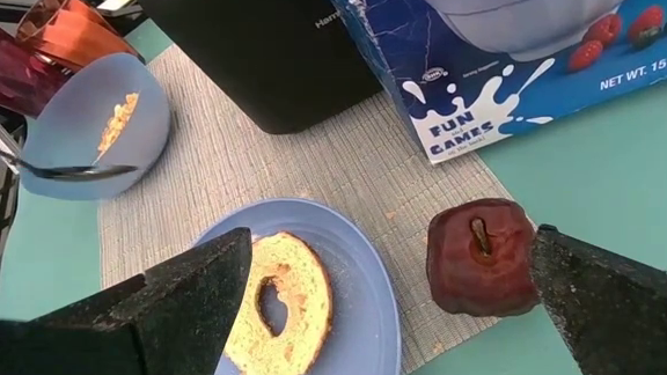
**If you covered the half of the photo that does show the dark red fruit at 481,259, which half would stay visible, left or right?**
Left.

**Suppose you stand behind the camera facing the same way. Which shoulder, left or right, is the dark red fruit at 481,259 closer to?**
Right.

